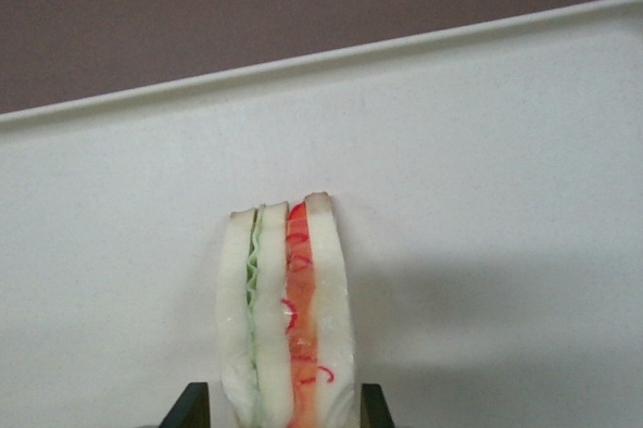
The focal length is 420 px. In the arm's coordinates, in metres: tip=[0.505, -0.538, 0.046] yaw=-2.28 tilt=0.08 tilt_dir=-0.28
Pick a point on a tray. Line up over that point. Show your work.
Tray: at (487, 156)
Spot straight below the gripper: (286, 401)
Error right in the image ~ 0.090 m
Error up in the image ~ 0.098 m
Image right, in the arm's axes = (cos(yaw), sin(yaw)) = (cos(-2.28), sin(-2.28)) = (-0.651, -0.759)
Image up, in the arm's axes = (-sin(yaw), cos(yaw)) = (0.759, -0.651)
Move = error right * image right + error up * image up = 0.090 * (-0.651, -0.759) + 0.098 * (0.759, -0.651) = (0.016, -0.132) m
Goal = tip + move = (0.505, -0.538) + (0.016, -0.132) = (0.521, -0.670) m
Distance to move = sqrt(0.016**2 + (-0.132)**2) = 0.133 m
Lined up before moving (within 0.02 m)? 0.133 >= 0.02, so no
